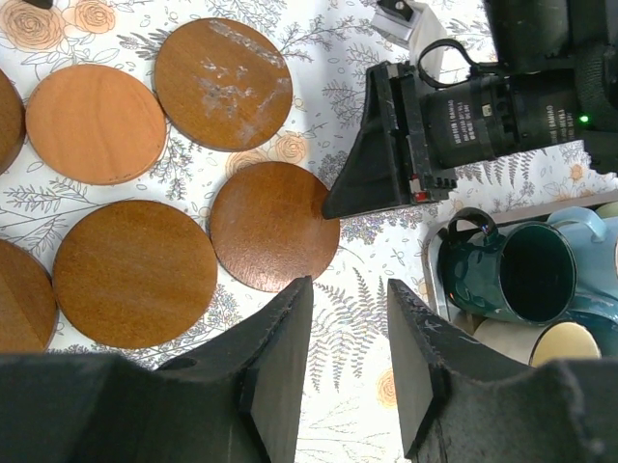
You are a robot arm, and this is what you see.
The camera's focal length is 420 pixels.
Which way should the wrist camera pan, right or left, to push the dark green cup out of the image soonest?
left
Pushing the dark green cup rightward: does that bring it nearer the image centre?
no
